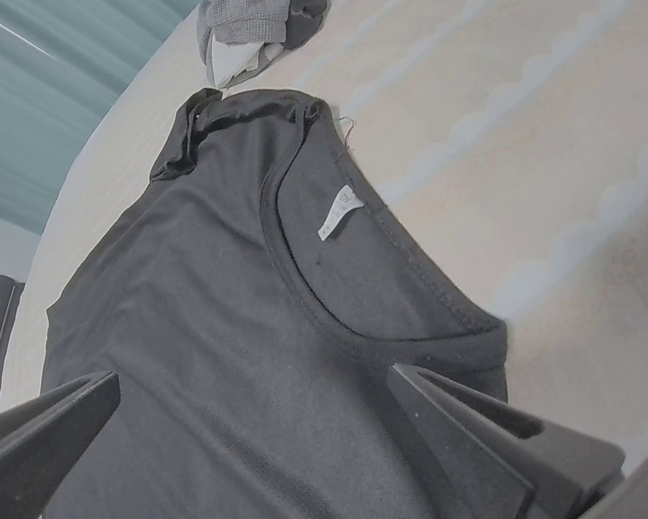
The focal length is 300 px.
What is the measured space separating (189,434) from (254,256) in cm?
12.6

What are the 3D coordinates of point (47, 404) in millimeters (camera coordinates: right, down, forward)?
(-69, 42, 52)

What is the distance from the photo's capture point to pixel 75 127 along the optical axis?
1.249m

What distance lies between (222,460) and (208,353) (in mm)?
68

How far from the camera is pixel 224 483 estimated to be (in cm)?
14.1

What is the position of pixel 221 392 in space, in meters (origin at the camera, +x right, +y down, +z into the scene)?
(-0.059, 0.083, 0.168)

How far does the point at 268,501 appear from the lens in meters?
0.129

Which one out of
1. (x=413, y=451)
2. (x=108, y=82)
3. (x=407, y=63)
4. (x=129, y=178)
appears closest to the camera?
(x=413, y=451)

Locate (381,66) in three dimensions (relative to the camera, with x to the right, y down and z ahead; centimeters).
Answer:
(4.8, -13.6, 19.1)

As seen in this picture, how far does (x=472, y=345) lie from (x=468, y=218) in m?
0.056

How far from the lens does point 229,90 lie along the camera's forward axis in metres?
0.308

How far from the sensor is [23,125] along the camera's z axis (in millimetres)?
1071

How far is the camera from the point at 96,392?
0.232ft

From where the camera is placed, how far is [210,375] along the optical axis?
0.177 metres

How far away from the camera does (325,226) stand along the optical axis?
170mm

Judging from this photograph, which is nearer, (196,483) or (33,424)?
(33,424)

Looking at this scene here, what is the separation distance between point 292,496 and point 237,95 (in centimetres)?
31.3

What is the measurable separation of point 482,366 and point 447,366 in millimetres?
14

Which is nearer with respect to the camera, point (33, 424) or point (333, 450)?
point (33, 424)

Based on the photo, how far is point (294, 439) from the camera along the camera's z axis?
136 millimetres

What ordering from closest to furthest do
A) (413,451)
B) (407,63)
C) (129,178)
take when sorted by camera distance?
(413,451), (407,63), (129,178)

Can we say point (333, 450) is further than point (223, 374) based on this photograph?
No

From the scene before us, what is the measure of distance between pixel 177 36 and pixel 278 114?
0.833 m
